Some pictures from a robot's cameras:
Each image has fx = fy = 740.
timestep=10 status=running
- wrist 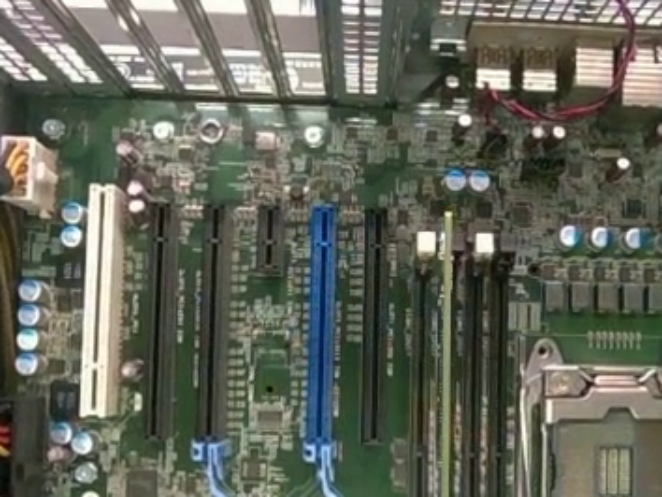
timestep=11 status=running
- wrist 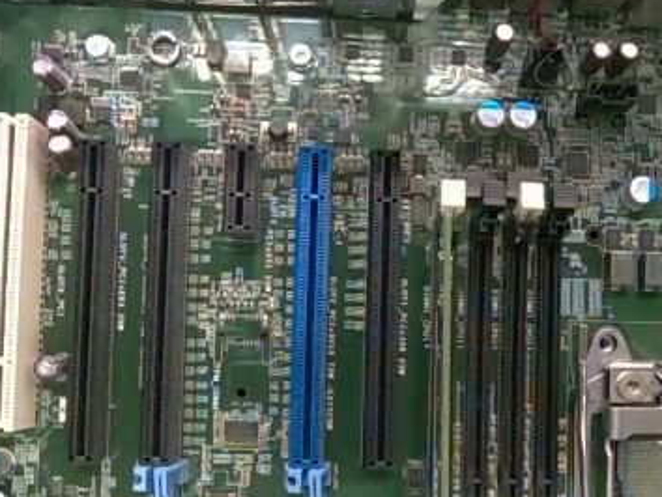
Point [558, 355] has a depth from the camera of 0.210 m.
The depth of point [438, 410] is 0.209 m.
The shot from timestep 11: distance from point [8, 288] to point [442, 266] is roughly 0.119 m
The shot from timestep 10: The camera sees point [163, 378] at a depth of 0.282 m.
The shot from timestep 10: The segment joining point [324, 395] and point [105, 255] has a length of 0.096 m.
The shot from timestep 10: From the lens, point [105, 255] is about 0.282 m away.
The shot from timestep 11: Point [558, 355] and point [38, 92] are 0.171 m apart.
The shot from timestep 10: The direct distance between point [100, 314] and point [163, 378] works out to 0.033 m.
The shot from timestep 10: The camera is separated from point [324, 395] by 0.279 m.
